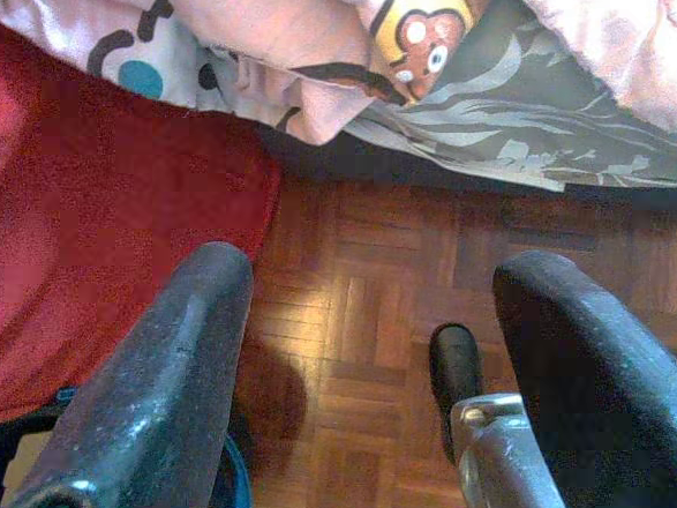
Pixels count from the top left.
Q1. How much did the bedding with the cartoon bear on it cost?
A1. Can't tell from the photo.

Q2. Ranking the point at (x=290, y=412) and the point at (x=617, y=12) by distance from the camera, which comes out farther?
A2. The point at (x=290, y=412).

Q3. Can you tell how far the parquet floor at (x=360, y=282) is from the camera (m)? Roughly is fine.
A3. 0.69 meters.

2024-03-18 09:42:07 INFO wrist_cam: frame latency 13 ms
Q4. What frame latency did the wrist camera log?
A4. The log gives a frame latency of 13 ms.

Q5. In this image, is the point at (x=391, y=7) over 0.4 meters away from the camera? (Y/N)
A5. N.

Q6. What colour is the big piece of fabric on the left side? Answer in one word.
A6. Red

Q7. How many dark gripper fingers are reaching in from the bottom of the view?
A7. Two fingers

